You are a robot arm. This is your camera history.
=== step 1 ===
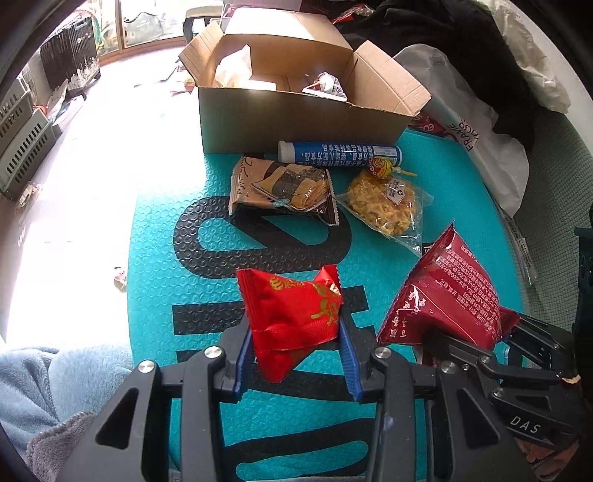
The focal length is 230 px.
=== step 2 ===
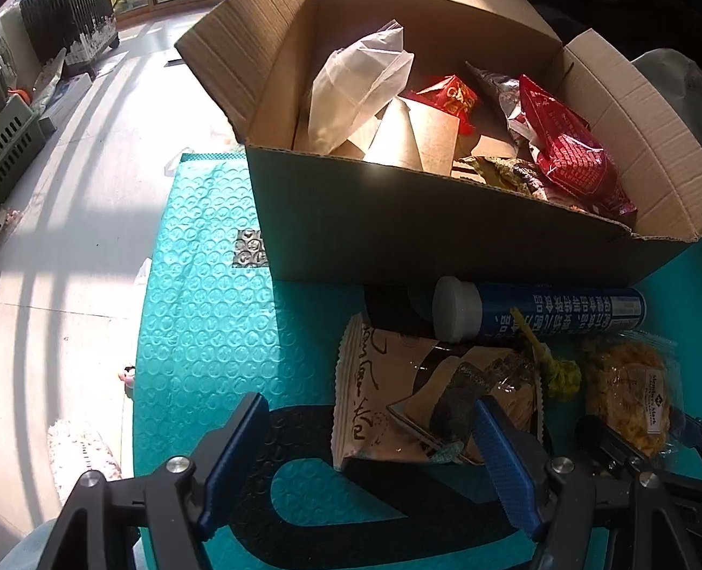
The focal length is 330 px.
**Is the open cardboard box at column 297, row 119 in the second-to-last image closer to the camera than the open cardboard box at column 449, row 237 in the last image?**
no

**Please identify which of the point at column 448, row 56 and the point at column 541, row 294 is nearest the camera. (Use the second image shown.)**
the point at column 541, row 294

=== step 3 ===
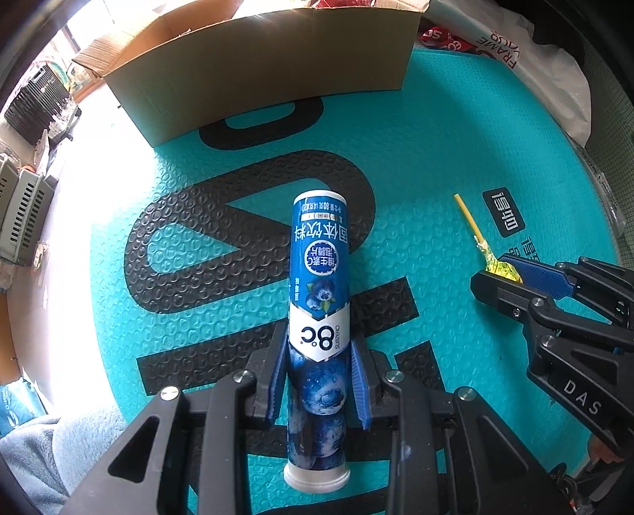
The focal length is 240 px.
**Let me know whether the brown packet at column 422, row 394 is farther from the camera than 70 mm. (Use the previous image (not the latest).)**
yes

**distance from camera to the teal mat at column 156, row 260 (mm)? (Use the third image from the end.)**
174 mm

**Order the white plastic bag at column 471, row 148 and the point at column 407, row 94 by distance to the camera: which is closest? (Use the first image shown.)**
the point at column 407, row 94

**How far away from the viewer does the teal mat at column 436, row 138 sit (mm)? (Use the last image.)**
132 mm

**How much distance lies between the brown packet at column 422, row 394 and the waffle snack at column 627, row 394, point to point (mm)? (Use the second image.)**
123 mm

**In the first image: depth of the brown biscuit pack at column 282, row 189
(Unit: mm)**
203 mm

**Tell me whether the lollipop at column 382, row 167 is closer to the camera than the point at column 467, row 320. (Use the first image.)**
no

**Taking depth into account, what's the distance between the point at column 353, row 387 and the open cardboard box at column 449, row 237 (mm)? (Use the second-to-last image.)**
70 mm

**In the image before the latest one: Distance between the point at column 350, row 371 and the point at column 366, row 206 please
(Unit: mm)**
68 mm

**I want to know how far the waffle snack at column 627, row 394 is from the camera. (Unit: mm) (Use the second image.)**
128 mm

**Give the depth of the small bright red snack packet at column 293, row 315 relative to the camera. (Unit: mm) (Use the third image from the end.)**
90 mm

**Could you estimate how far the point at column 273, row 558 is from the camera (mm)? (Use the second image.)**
108 mm

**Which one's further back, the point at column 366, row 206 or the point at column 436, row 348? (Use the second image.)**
the point at column 436, row 348

